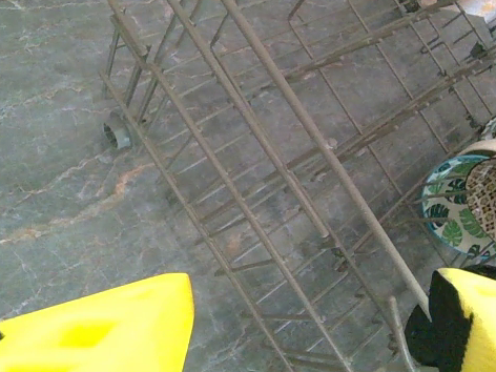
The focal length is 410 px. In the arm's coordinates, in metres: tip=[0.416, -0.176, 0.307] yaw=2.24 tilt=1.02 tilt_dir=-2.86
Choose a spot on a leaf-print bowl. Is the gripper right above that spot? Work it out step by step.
Leaf-print bowl: at (455, 226)
Going straight down, the gripper lands at: (118, 327)
Gap right in the image ≈ 0.355 m
Gap up in the image ≈ 0.114 m
Image right, in the arm's axes = (cos(yaw), sin(yaw)) = (cos(2.24), sin(2.24)) = (-0.620, 0.784)
Image up, in the arm's axes = (-sin(yaw), cos(yaw)) = (-0.784, -0.620)
Move = gap right × image right + gap up × image up = 0.355 × (-0.620, 0.784) + 0.114 × (-0.784, -0.620) = (-0.309, 0.208) m
Goal = tip + move = (0.416, -0.176) + (-0.309, 0.208) = (0.107, 0.032) m
Length of the move = √((-0.309)² + 0.208²) = 0.372 m
Lined up (within 0.02 m)? 0.372 ≥ 0.02, so no
